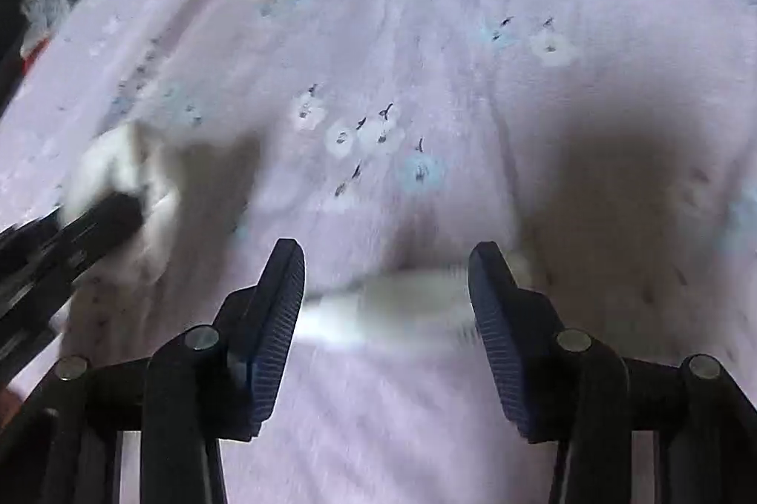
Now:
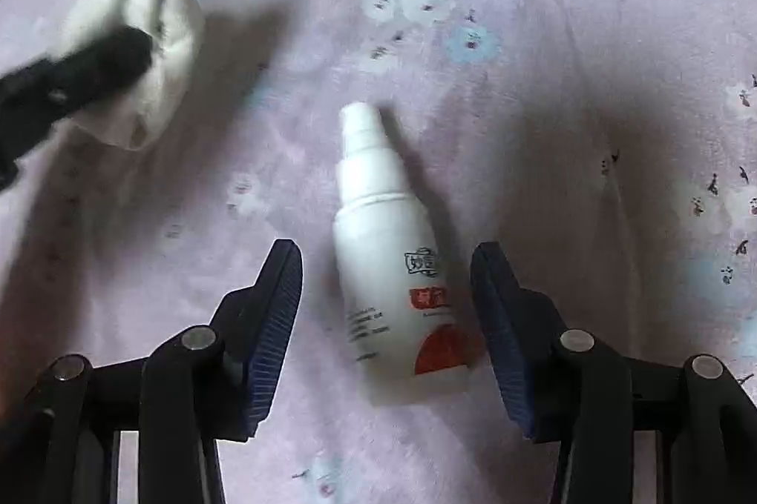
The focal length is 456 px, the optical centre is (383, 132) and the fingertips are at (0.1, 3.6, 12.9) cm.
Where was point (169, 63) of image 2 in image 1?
[160, 214]
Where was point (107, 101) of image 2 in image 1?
[116, 250]
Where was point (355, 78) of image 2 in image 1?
[322, 216]
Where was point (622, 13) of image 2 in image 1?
[563, 124]
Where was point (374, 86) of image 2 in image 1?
[337, 225]
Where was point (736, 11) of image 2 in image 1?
[684, 97]
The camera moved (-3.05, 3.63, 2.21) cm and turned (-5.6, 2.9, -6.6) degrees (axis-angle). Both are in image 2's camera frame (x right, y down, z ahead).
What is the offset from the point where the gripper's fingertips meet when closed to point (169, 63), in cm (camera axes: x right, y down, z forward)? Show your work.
Same point in image 1: (160, 214)
Lens distortion: too large to triangulate
Estimated depth ≈ 14.2 cm
Right of the camera ≈ -7.3 cm
Down from the camera ≈ -2.4 cm
Offset = (right, down, depth) - fingertips = (-7.3, -2.4, 14.2) - (0.1, 3.6, 12.9) = (-7.4, -6.0, 1.3) cm
Would closing now pinch that exact spot? no
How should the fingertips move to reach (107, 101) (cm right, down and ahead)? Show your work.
Same point in image 1: (116, 250)
Lens distortion: too large to triangulate
Estimated depth ≈ 13.6 cm
Right of the camera ≈ -9.5 cm
Down from the camera ≈ -1.1 cm
Offset = (right, down, depth) - fingertips = (-9.5, -1.1, 13.6) - (0.1, 3.6, 12.9) = (-9.6, -4.7, 0.7) cm
Would closing now pinch that exact spot? no
